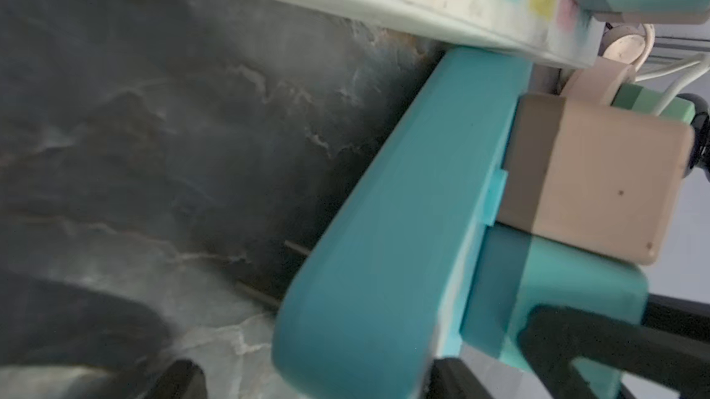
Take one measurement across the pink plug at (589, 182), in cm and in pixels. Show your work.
True span: about 3.9 cm
Edge pixels: (573, 246), (610, 106)
Span in the image = sqrt((610 - 573)^2 + (246 - 106)^2) = 145 px
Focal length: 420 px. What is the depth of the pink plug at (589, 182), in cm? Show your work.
Distance = focal length * true span / span in the image = 420 * 3.9 / 145 = 11.3 cm
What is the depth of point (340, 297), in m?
0.086
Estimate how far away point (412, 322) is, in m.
0.083
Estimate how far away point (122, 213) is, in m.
0.081
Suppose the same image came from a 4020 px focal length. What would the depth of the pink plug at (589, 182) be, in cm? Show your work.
Distance = focal length * true span / span in the image = 4020 * 3.9 / 145 = 108.1 cm
